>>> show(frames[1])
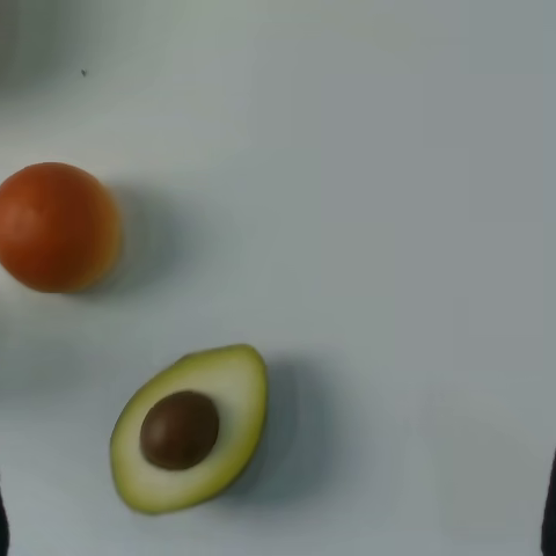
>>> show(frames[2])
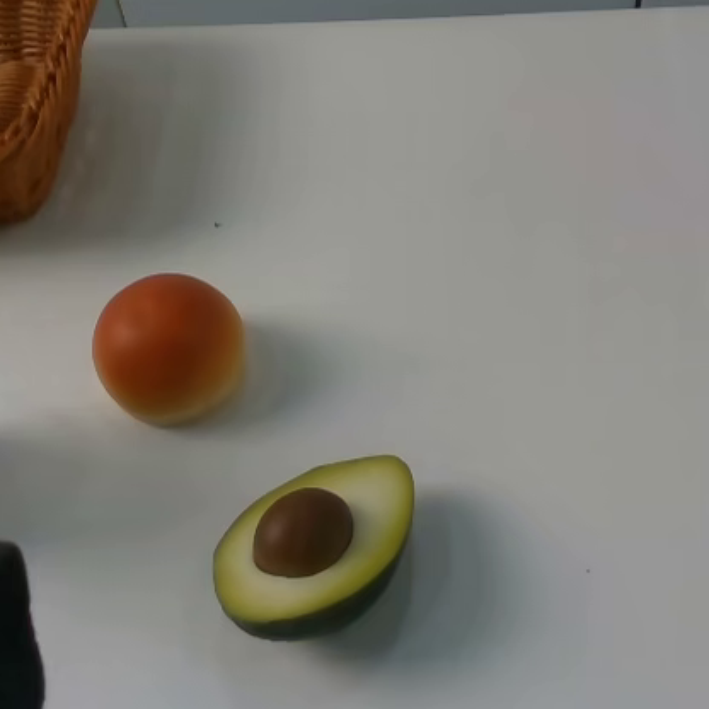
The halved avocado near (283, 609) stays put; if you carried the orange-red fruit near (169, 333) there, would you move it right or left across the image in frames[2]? right
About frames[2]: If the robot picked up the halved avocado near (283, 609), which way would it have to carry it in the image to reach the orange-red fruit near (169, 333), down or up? up
